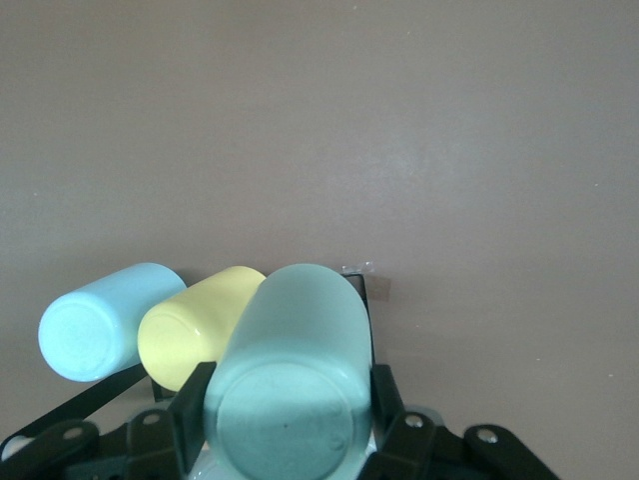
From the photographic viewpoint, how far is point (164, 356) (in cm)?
23.6

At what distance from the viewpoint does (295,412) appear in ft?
0.40

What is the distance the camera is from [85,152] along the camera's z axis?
40.1 cm

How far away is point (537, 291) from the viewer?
37.1 centimetres

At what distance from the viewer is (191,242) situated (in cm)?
39.6

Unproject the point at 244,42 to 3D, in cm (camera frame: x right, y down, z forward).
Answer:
(-7.8, -19.8, 38.3)

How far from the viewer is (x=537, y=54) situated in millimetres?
361

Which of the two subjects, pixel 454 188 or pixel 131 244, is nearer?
pixel 454 188

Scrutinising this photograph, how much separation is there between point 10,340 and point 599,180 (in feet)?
2.05

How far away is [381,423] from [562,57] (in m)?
0.39

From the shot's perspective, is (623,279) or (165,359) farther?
(623,279)

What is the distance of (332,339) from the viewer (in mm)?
133

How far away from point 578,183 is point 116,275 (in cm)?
41.0

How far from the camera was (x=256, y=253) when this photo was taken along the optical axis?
1.284ft

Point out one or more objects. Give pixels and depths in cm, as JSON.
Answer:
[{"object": "yellow cup", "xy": [195, 326], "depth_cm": 23.1}, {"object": "green cup", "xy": [289, 384], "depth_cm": 12.1}]

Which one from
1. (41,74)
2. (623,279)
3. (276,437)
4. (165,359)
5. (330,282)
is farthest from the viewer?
(41,74)

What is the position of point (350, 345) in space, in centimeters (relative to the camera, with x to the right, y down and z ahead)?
(1.0, 3.7, 13.8)

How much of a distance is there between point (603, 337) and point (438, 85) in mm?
289
